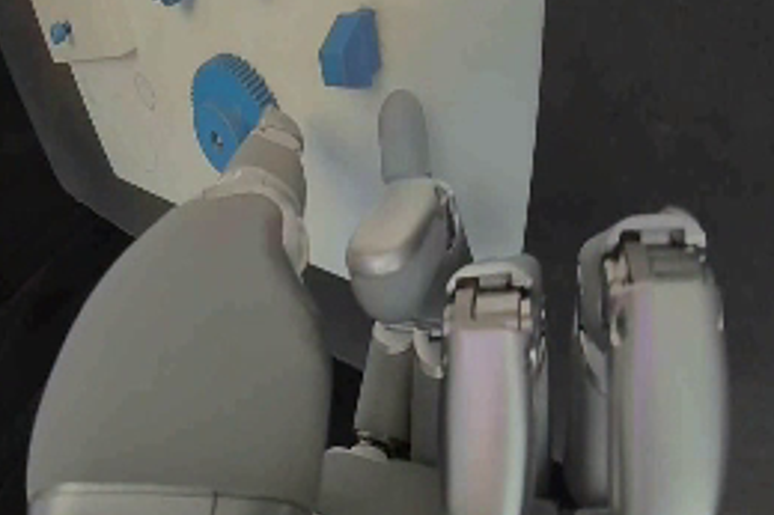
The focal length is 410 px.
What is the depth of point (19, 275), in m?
0.79
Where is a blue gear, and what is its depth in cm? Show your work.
Pixel: (230, 99)
Opposite edges: (198, 136), (252, 65)
Size in pixels = sqrt((252 - 198)^2 + (136 - 65)^2) = 89 px
Real size ≈ 4.3 cm
Depth = focal length * real size / size in pixels = 410 * 4.3 / 89 = 19.8 cm
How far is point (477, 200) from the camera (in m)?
0.15
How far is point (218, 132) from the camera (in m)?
0.19
